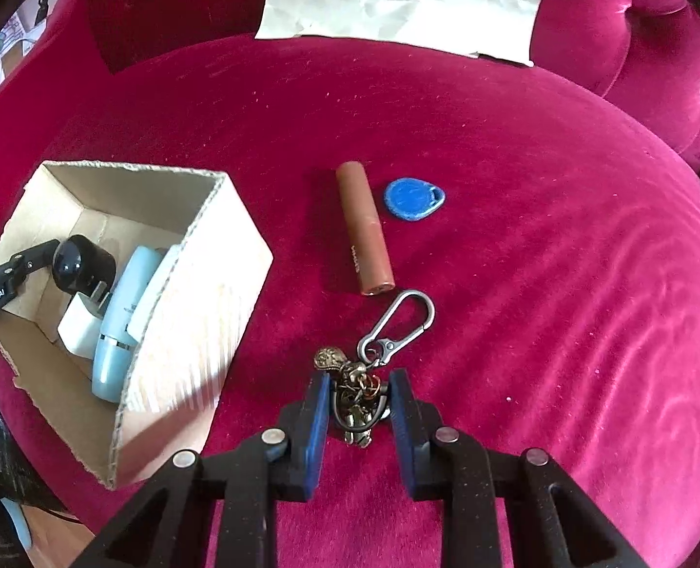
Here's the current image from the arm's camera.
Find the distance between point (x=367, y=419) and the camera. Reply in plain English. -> In camera coordinates, point (x=367, y=419) has a depth of 4.3 in.
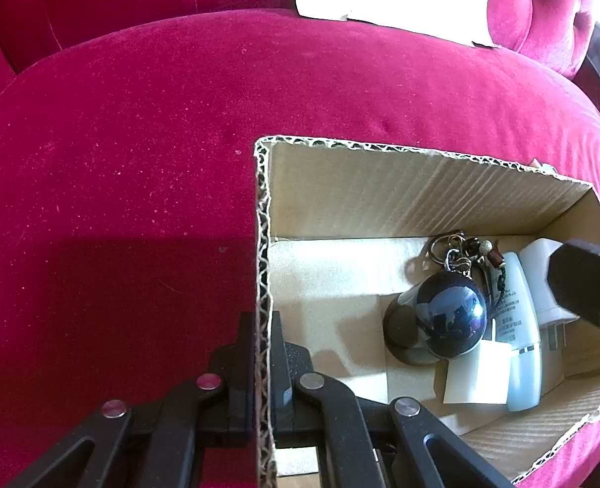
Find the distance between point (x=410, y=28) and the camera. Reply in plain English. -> In camera coordinates, point (x=410, y=28) has a depth of 11.0 in.
